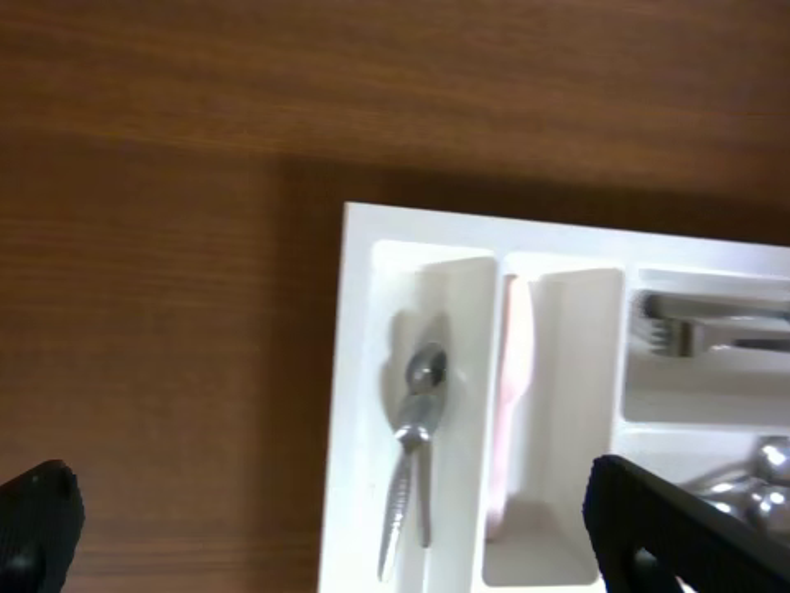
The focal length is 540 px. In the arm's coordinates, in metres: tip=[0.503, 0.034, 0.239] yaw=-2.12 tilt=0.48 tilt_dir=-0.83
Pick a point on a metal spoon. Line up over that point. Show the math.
Metal spoon: pixel (418, 417)
Spot straight below the gripper: (279, 353)
Gap right in the picture ~ 0.090 m
Gap up in the picture ~ -0.042 m
Picture right, in the arm's axes = (cos(yaw), sin(yaw)) = (cos(-2.12), sin(-2.12)) = (-0.522, -0.853)
Picture up, in the arm's axes = (-sin(yaw), cos(yaw)) = (0.853, -0.522)
Move = gap right * picture right + gap up * picture up = 0.090 * (-0.522, -0.853) + (-0.042) * (0.853, -0.522) = (-0.083, -0.055) m
Target = tip + move = (0.503, 0.034) + (-0.083, -0.055) = (0.420, -0.021) m
Distance to move = sqrt((-0.083)**2 + (-0.055)**2) = 0.100 m
Already lined up (within 0.02 m)? 0.100 >= 0.02, so no
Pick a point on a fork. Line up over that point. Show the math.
Fork: pixel (685, 338)
Spot straight below the gripper: (279, 353)
Gap right in the picture ~ 0.285 m
Gap up in the picture ~ 0.009 m
Picture right, in the arm's axes = (cos(yaw), sin(yaw)) = (cos(-2.12), sin(-2.12)) = (-0.522, -0.853)
Picture up, in the arm's axes = (-sin(yaw), cos(yaw)) = (0.853, -0.522)
Move = gap right * picture right + gap up * picture up = 0.285 * (-0.522, -0.853) + 0.009 * (0.853, -0.522) = (-0.141, -0.248) m
Target = tip + move = (0.503, 0.034) + (-0.141, -0.248) = (0.362, -0.214) m
Distance to move = sqrt((-0.141)**2 + (-0.248)**2) = 0.285 m
Already lined up (within 0.02 m)? 0.285 >= 0.02, so no
